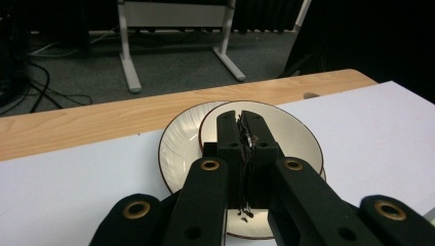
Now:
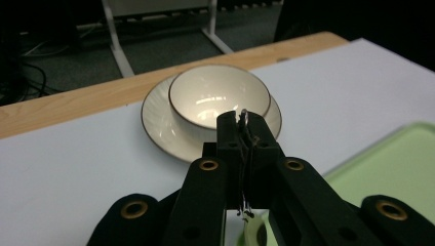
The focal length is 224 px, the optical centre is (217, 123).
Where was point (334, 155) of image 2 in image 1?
hidden
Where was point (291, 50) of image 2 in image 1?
[317, 85]
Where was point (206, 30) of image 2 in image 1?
[218, 49]
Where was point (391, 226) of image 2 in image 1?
on the gripper
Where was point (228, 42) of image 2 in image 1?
[238, 64]
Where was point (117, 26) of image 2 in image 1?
[129, 35]
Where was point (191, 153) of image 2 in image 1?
hidden
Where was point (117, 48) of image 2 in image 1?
[127, 58]
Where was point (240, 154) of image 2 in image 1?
on the gripper
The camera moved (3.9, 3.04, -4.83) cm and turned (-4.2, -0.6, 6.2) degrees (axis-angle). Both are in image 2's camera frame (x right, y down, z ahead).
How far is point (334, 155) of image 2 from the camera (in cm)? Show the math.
Match in image 1: hidden, so can't triangulate
Depth ≈ 29.7 cm
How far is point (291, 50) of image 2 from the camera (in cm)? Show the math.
Match in image 1: (317, 85)
Lens distortion: small
Corrected for the turn = (317, 85) rotated by (4.2, 0.6, -6.2) degrees = (316, 57)
Parallax in x = 316 - 291 = 25 px
Pixels from centre = 316 - 217 = 99 px
Depth = (focal length · move right - pixels from centre · move ahead) / parallax = (224 · 3.9 - 99 · (-4.83)) / 25 = (873.6 - (-478.17)) / 25 = 1351.77 / 25 = 54.1 cm
